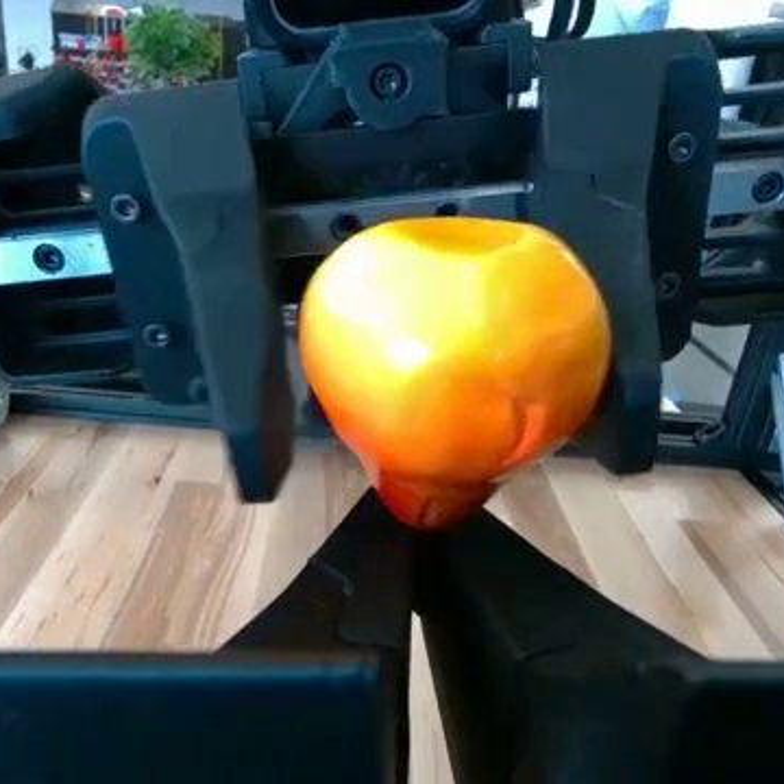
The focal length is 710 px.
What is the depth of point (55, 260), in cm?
14.8
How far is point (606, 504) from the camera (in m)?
0.559
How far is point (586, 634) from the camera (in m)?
0.061
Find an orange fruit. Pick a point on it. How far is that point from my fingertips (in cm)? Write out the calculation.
Where the fingertips would meet: pixel (411, 520), depth ≈ 11.0 cm
Orange fruit: pixel (456, 364), depth ≈ 7.1 cm
Forward = object depth − fingertip depth = 7.1 − 11.0 = -3.9 cm
Right of the fingertips ≈ 0.1 cm
Down from the fingertips ≈ -2.2 cm
Total distance = √(forward² + right² + down²) = √((-3.9)² + 0.1² + (-2.2)²) = 4.5 cm
